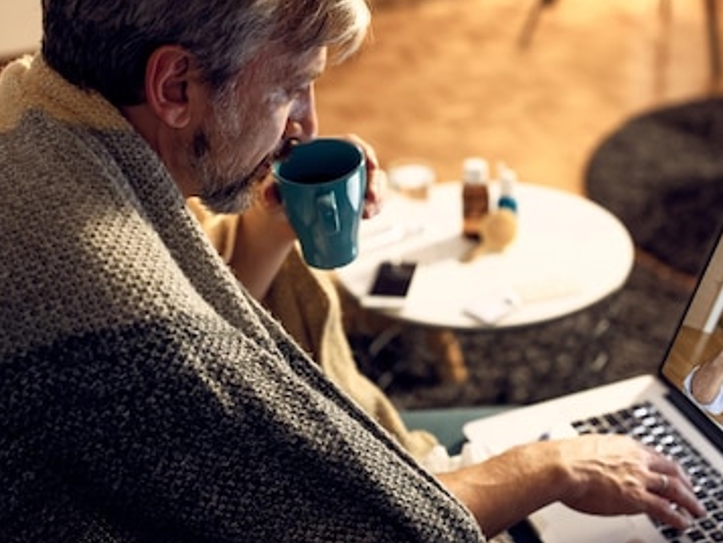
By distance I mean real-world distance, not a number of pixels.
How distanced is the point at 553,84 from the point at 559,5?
2.82 ft

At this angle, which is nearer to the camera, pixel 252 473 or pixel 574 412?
pixel 252 473

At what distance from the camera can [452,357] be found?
2.20m

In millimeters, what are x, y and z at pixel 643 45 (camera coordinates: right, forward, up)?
(1061, 3956, 852)

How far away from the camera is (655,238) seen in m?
2.65

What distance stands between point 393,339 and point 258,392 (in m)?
1.59

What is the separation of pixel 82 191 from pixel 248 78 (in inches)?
7.4

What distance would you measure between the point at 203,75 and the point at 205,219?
466 millimetres

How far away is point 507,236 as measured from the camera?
1.86m

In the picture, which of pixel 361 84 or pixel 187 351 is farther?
pixel 361 84

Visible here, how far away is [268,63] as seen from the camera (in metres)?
0.91

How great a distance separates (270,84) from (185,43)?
0.32 feet

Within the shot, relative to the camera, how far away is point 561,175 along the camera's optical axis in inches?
120

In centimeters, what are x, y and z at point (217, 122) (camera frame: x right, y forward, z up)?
(-12, 93, 13)

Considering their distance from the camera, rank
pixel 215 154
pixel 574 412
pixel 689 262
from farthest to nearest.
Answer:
pixel 689 262
pixel 574 412
pixel 215 154

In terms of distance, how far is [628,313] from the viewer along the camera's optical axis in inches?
93.9

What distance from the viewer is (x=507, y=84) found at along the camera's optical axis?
3712 millimetres

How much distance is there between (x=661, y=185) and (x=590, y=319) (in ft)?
2.27

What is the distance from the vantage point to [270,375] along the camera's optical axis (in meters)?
0.81

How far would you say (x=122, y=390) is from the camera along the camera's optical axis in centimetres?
76

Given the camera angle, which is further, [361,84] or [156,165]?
[361,84]

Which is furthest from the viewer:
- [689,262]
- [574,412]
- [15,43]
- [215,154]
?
[15,43]

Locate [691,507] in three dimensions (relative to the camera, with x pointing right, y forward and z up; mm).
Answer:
(332, 1050, -238)
